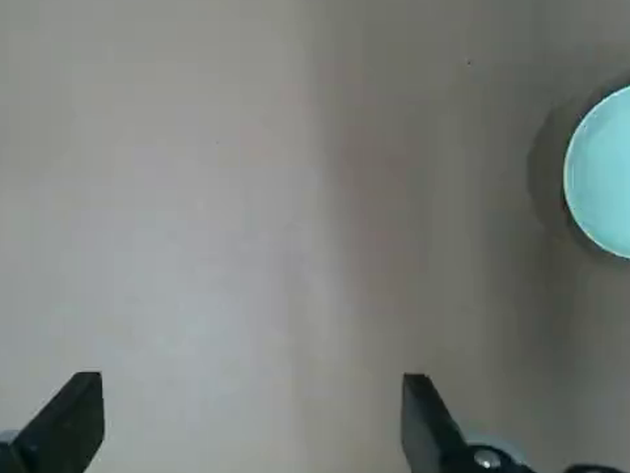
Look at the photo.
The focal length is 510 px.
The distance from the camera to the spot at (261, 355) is 61.1 cm.
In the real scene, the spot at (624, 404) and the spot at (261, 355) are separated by 44.7 cm, point to point.
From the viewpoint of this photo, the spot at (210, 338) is 60.3 cm away.
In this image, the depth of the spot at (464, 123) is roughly 58.5 cm.
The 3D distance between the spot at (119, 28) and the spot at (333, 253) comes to 35.1 cm.
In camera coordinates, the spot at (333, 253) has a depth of 59.8 cm.
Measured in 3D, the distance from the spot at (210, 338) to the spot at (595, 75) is 53.8 cm.
